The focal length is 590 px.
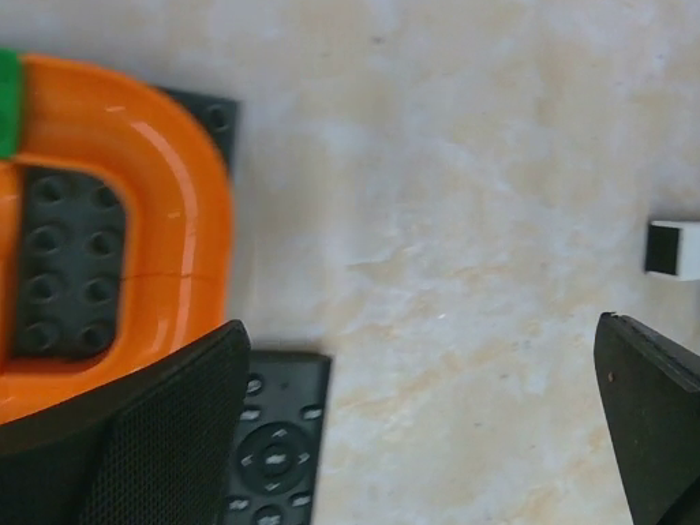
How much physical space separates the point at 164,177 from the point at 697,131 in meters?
0.267

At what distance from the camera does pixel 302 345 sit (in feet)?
0.811

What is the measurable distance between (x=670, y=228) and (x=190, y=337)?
229mm

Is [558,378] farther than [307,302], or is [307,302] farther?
[558,378]

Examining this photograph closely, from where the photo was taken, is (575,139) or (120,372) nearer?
(120,372)

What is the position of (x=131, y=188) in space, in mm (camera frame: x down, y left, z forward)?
(-23, 68, 195)

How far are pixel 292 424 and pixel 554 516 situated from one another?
160 mm

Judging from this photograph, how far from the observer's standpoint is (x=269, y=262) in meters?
0.239

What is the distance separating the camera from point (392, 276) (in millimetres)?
254

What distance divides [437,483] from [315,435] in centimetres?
7.3

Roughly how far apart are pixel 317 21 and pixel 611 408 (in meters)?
0.178

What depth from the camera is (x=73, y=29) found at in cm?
20.9

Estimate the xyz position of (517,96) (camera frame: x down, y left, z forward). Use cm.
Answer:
(-7.6, -7.7, 26.0)

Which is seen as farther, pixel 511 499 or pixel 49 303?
pixel 511 499

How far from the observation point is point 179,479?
0.353ft

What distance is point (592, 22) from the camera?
0.266m

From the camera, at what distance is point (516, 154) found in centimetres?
26.3

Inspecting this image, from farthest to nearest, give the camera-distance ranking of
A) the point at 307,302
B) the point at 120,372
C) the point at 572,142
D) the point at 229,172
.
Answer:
the point at 572,142 > the point at 307,302 > the point at 229,172 > the point at 120,372

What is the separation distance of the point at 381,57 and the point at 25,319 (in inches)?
6.26

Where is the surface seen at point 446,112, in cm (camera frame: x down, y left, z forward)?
(-6.5, -4.2, 25.1)

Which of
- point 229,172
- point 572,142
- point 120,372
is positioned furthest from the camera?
point 572,142

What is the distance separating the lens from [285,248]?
0.787 feet

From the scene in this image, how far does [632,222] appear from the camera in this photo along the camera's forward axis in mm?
288
